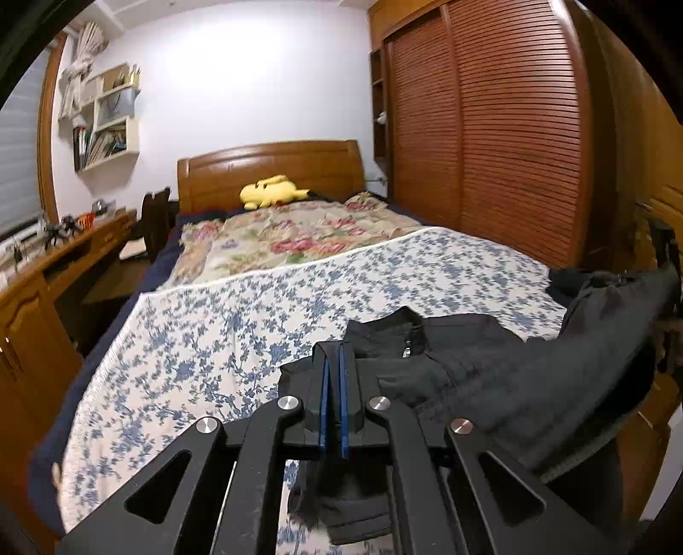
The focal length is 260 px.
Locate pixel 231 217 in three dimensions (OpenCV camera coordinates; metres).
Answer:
(-0.646, -0.440, 1.513)

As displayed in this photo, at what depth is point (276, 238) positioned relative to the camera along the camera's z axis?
1.222m

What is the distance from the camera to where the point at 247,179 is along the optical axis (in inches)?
64.73

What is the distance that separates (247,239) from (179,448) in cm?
126.7

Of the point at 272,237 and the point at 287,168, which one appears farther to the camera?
the point at 287,168

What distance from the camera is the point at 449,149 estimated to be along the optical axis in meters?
1.122

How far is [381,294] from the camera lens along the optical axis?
70.2 centimetres

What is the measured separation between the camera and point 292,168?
173.4 cm

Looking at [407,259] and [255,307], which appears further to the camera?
[407,259]

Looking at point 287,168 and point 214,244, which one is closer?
point 214,244

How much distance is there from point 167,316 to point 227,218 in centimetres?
104.7

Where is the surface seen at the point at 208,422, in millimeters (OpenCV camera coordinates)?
(-38, 40, 65)

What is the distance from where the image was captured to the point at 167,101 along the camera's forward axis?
1.238 metres

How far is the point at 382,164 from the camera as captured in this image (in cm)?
193.9

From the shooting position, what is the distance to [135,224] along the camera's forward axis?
1.368 metres

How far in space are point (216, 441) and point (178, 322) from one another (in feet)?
2.204

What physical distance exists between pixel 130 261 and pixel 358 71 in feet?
7.088

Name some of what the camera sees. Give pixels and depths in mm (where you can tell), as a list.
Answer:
- large black jacket (504,376)
- wooden headboard (273,171): 1693 mm
- blue floral bedspread (239,325): 596 mm
- yellow plush (273,194): 1591 mm
